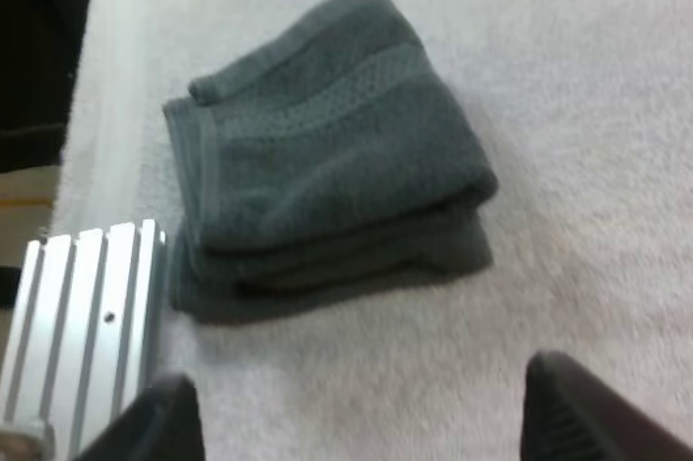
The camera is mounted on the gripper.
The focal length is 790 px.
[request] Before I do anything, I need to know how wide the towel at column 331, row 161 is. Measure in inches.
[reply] It's about 6.1 in across.
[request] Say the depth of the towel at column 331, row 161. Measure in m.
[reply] The towel at column 331, row 161 sits about 0.389 m away.
